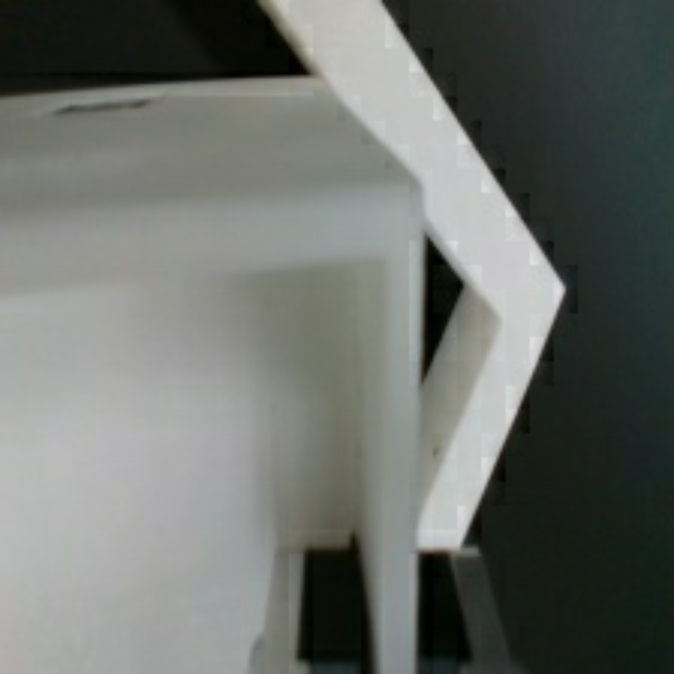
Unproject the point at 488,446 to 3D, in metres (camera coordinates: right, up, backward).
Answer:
(0.058, -0.026, -0.188)

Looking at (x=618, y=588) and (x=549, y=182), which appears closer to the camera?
(x=549, y=182)

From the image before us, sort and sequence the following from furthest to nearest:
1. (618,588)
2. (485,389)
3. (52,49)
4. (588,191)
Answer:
(618,588) → (588,191) → (485,389) → (52,49)

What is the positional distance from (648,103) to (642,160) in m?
0.014

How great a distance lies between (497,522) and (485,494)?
0.012 m

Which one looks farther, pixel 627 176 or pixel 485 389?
pixel 627 176

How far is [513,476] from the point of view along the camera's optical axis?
0.231 metres

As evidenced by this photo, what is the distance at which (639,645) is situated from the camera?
276 millimetres

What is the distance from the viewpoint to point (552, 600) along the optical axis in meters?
0.251

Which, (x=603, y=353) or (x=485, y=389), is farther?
(x=603, y=353)

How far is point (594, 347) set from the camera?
230 millimetres

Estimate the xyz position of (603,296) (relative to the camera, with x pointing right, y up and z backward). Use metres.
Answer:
(0.124, 0.009, -0.226)

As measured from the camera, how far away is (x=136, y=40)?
15.8 centimetres

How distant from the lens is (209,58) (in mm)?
165

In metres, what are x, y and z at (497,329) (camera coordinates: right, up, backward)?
(0.059, 0.000, -0.181)

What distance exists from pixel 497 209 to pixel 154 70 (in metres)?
0.122

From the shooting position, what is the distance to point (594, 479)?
0.244m

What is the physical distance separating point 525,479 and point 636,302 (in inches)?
2.85

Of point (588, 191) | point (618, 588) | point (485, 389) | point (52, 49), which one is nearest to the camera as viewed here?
point (52, 49)

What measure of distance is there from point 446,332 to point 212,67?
112 mm

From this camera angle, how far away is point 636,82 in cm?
21.0

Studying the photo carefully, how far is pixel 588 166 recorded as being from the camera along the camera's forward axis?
8.32 inches

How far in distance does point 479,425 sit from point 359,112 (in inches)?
3.30
